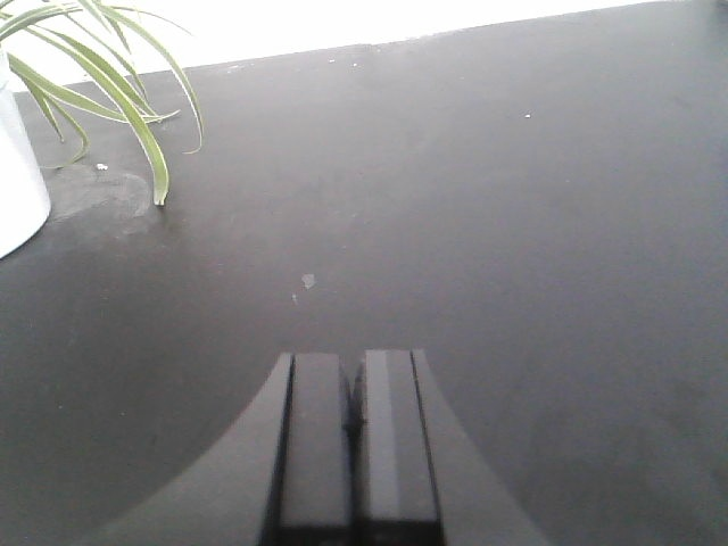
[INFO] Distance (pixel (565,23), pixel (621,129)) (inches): 12.2
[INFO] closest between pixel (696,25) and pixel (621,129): pixel (621,129)
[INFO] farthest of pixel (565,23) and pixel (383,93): pixel (565,23)
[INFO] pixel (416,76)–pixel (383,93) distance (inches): 2.1
